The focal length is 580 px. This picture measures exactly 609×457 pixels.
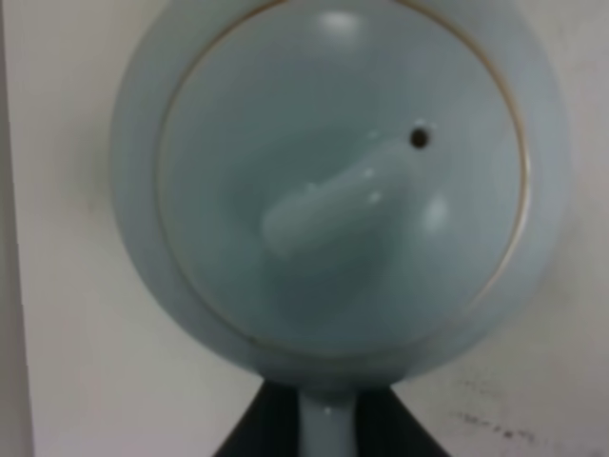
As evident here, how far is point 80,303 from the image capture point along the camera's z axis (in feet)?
0.884

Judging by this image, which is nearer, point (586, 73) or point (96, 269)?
point (586, 73)

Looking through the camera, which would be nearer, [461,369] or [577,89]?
[577,89]

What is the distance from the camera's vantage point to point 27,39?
245mm

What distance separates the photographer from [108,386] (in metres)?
0.275

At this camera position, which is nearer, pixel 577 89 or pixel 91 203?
pixel 577 89

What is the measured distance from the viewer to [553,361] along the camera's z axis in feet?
0.593

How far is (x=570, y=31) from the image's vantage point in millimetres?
157

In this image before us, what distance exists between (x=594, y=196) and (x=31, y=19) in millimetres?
224

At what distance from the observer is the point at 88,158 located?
0.806 ft

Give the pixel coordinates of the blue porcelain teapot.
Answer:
(138, 200)

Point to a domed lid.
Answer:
[457, 248]

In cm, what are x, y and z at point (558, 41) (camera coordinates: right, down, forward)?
(6.8, -5.2, 15.9)

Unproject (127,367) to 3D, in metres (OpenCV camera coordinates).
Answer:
(-0.084, 0.061, 0.266)

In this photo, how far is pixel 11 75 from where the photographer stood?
0.831 feet

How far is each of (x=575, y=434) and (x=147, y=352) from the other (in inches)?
6.82

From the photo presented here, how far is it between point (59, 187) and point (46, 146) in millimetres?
18

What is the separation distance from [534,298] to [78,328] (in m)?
0.203

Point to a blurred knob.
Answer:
(314, 214)

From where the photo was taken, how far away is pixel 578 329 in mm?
175
